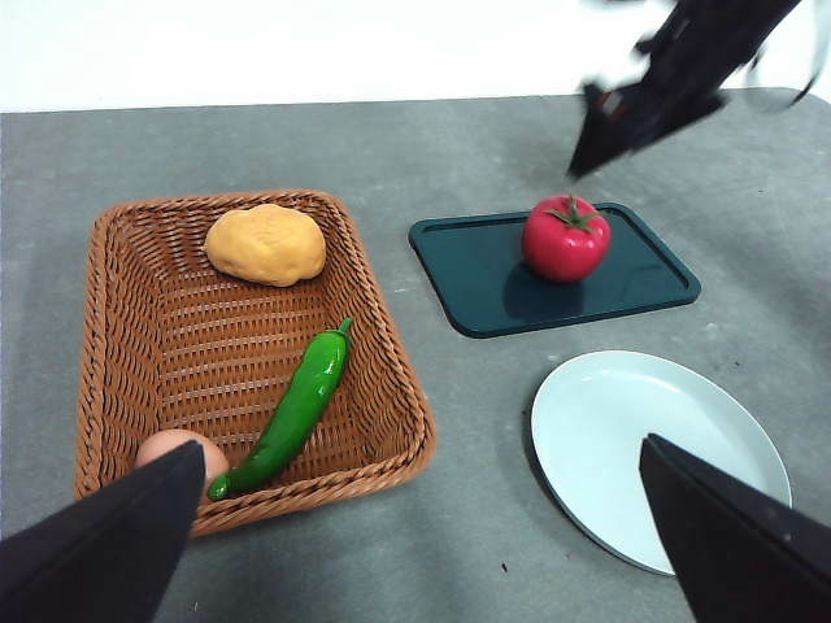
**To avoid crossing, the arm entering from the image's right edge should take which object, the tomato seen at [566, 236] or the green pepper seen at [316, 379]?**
The tomato.

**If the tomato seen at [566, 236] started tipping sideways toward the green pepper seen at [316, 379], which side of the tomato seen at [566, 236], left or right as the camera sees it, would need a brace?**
Left.

